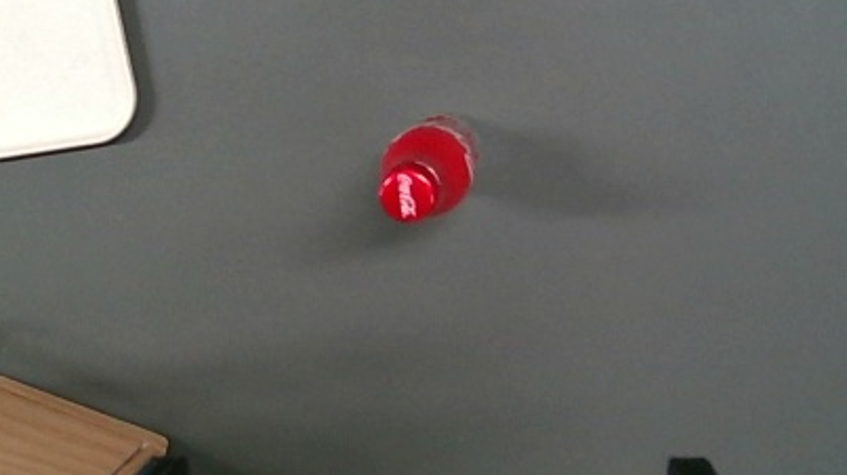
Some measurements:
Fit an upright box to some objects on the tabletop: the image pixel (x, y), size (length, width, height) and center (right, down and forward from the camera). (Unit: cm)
- red bottle: [427, 169]; [4.4, 4.3, 18.0]; [0.8, -4.7, 48.2] cm

